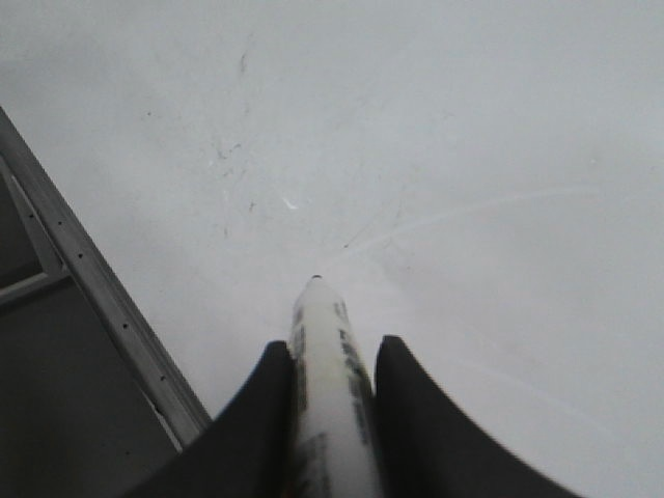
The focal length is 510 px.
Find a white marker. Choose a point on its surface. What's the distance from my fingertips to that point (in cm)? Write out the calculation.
Where the fingertips would meet: pixel (338, 376), depth ≈ 11.7 cm
White marker: pixel (335, 461), depth ≈ 7.8 cm
Forward = object depth - fingertip depth = 7.8 - 11.7 = -3.9 cm
Right of the fingertips ≈ -0.1 cm
Down from the fingertips ≈ 0.2 cm
Straight-line distance = √(forward² + right² + down²) = √((-3.9)² + (-0.1)² + 0.2²) = 3.9 cm
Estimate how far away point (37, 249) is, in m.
1.16
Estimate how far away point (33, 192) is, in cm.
35.3
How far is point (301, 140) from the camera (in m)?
0.27
